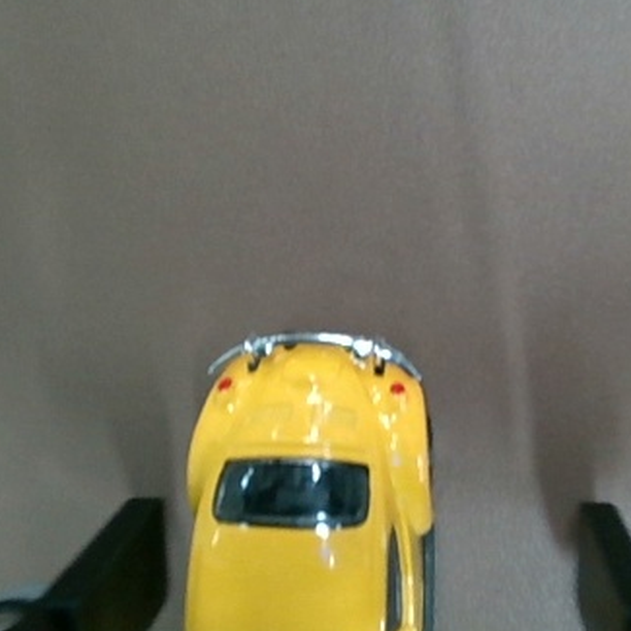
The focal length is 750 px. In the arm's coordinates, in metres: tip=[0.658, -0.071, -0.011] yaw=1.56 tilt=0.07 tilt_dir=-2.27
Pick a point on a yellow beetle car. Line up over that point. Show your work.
Yellow beetle car: pixel (309, 466)
Spot straight below the gripper: (378, 525)
Gap right in the picture ≈ -0.006 m
Gap up in the picture ≈ 0.027 m
Picture right, in the arm's axes = (cos(yaw), sin(yaw)) = (cos(1.56), sin(1.56)) = (0.011, 1.000)
Picture up, in the arm's axes = (-sin(yaw), cos(yaw)) = (-1.000, 0.011)
Move = gap right × picture right + gap up × picture up = -0.006 × (0.011, 1.000) + 0.027 × (-1.000, 0.011) = (-0.027, -0.006) m
Target = tip + move = (0.658, -0.071) + (-0.027, -0.006) = (0.631, -0.077) m
Distance to move = √((-0.027)² + (-0.006)²) = 0.028 m
Lined up before moving (within 0.02 m)? 0.028 ≥ 0.02, so no
